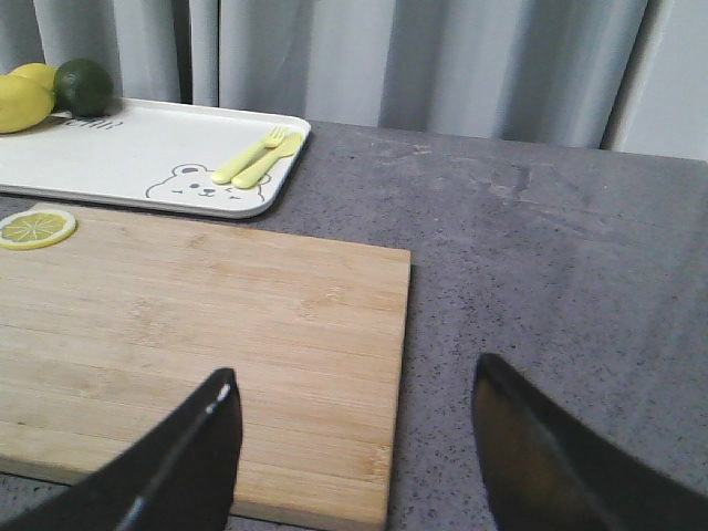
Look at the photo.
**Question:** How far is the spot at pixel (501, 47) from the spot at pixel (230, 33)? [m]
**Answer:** 0.347 meters

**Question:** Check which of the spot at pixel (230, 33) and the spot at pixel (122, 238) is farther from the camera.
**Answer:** The spot at pixel (230, 33)

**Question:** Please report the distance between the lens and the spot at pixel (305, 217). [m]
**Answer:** 0.514 meters

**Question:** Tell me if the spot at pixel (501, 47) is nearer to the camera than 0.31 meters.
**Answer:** No

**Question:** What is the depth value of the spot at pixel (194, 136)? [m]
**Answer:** 0.654 meters

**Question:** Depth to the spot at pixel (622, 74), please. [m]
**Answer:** 0.686 meters

